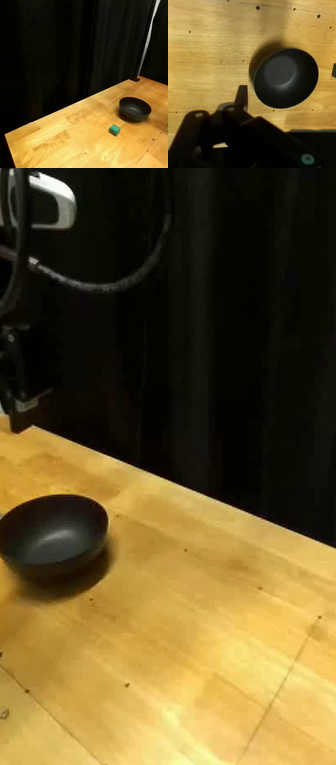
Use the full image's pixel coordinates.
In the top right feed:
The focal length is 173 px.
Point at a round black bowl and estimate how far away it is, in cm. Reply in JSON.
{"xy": [286, 78], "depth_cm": 48.5}
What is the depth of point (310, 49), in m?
0.465
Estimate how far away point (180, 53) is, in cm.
41.1
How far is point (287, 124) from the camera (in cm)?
55.6
